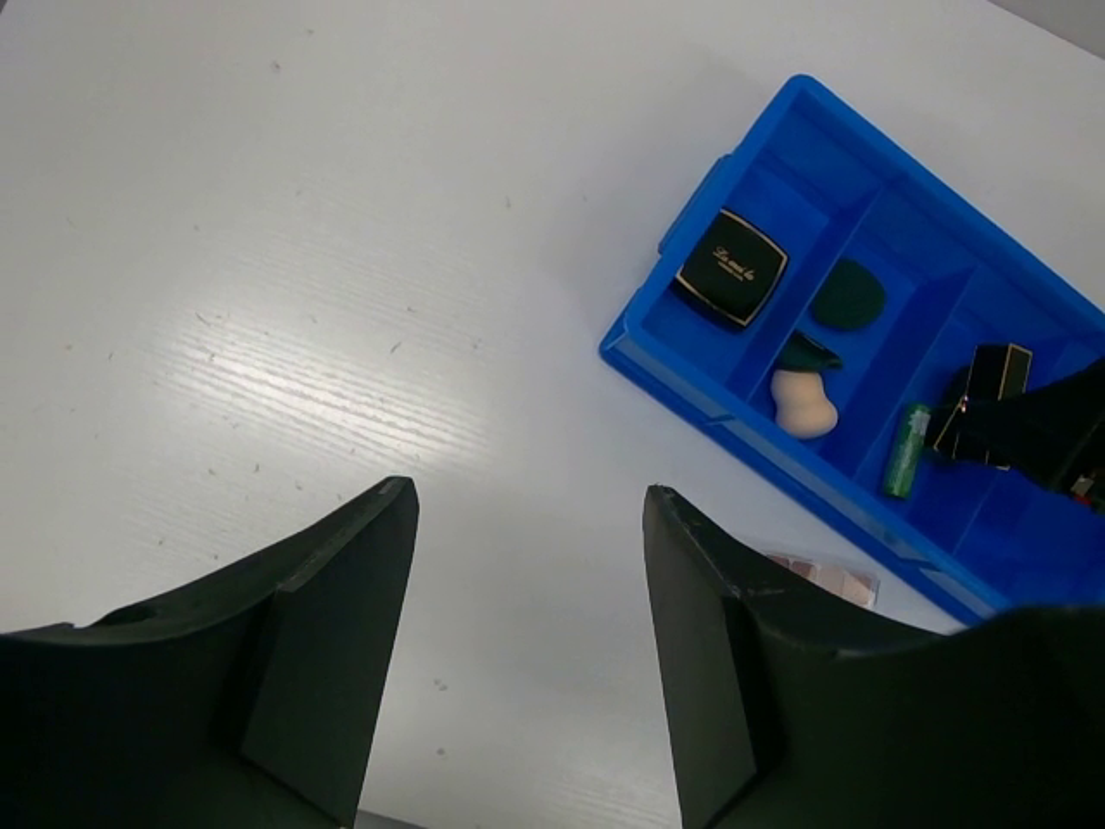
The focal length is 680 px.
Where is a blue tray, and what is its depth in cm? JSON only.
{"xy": [826, 177], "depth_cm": 44.4}
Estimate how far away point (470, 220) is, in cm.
44.1
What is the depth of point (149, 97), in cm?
41.6
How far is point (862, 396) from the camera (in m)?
0.457
